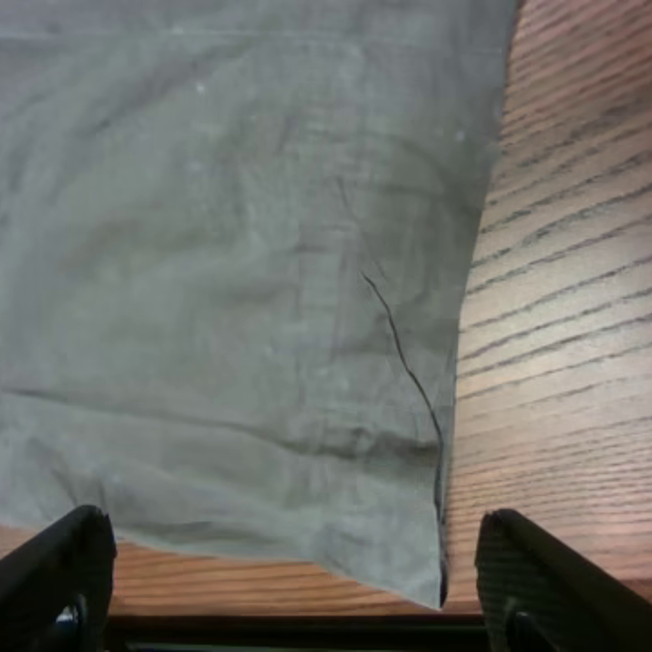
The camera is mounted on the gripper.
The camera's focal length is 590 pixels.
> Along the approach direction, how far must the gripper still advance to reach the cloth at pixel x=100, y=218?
15.2 centimetres
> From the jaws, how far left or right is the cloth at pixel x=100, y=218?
left by 7.6 centimetres
